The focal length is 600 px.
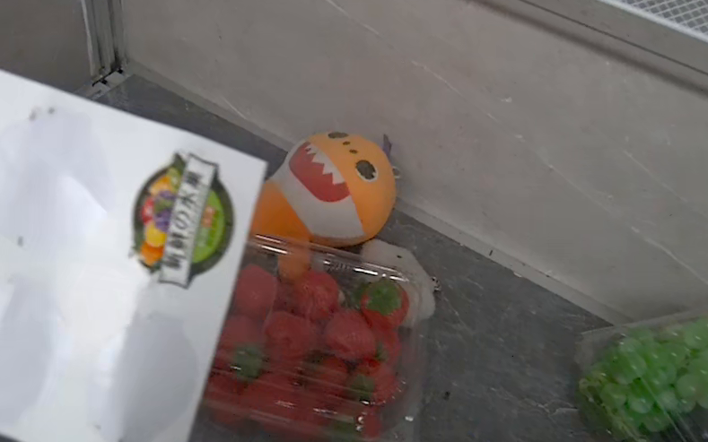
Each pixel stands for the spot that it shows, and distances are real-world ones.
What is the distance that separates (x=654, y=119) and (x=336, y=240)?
0.29 m

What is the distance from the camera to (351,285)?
1.670 ft

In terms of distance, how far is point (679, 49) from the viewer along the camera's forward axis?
0.50 meters

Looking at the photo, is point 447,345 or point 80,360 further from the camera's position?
point 447,345

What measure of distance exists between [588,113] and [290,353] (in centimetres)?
33.1

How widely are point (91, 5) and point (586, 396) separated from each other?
0.69 m

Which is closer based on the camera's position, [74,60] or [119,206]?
[119,206]

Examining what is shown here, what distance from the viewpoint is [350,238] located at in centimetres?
56.7

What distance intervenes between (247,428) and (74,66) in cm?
53.2

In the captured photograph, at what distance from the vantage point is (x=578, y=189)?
59.6 cm

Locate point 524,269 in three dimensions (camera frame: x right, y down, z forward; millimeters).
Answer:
(175, 51, 644)

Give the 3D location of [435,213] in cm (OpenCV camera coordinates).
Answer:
(8.8, -0.4, 69.2)

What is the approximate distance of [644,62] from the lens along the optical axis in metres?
0.52

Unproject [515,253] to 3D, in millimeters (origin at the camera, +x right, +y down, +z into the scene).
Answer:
(170, 36, 661)

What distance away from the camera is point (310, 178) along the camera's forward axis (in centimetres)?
55.4

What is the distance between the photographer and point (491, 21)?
564 millimetres

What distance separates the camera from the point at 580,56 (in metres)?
0.54

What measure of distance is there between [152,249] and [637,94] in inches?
20.30

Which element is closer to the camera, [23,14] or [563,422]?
[563,422]

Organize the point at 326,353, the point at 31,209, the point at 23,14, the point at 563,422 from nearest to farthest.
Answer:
the point at 31,209, the point at 326,353, the point at 563,422, the point at 23,14

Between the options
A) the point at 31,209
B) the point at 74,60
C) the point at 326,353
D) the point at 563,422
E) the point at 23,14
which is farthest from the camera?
the point at 74,60

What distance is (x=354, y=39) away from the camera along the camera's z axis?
637mm

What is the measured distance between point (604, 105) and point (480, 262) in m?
0.18
